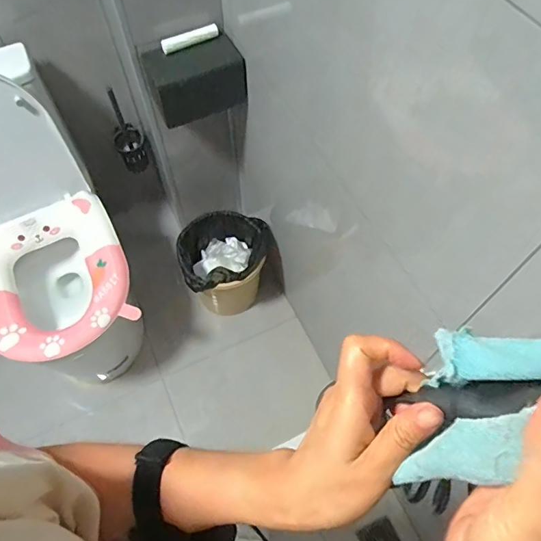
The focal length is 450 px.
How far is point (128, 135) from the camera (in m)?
1.354
